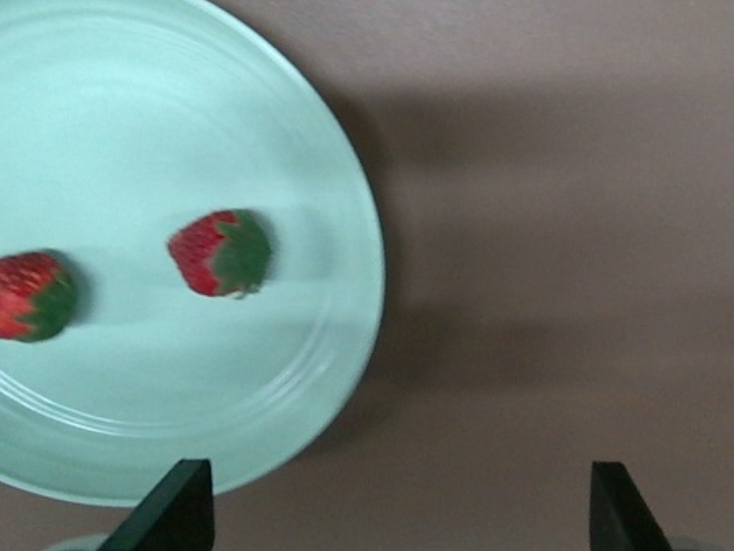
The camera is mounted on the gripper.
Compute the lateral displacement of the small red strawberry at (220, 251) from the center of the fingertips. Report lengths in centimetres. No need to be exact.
left by 7 centimetres
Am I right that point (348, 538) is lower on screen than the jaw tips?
yes
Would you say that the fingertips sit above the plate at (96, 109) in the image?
no
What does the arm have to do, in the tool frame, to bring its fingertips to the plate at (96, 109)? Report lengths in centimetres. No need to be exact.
left by 11 centimetres / up by 10 centimetres / forward by 7 centimetres
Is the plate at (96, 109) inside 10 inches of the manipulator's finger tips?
yes
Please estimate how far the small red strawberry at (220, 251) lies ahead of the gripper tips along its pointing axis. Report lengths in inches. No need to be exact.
around 2 inches
